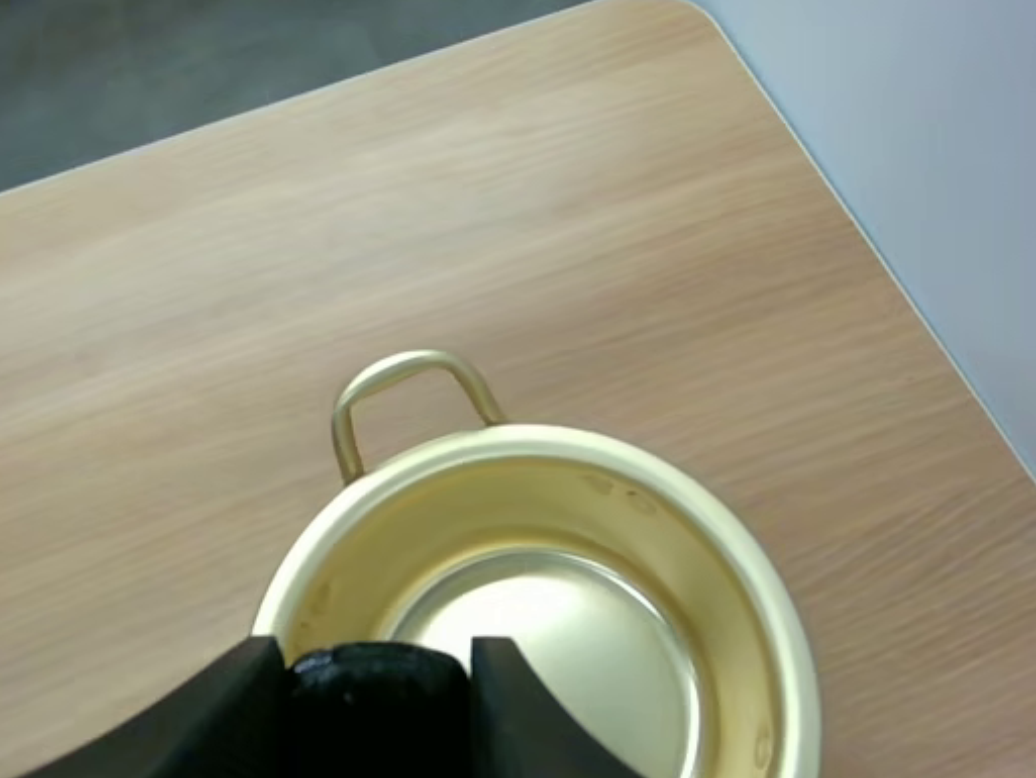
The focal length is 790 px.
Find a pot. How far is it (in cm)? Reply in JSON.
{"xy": [558, 538], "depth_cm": 29.8}
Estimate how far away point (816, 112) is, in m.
0.359
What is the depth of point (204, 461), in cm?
34.8
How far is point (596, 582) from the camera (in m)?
0.297
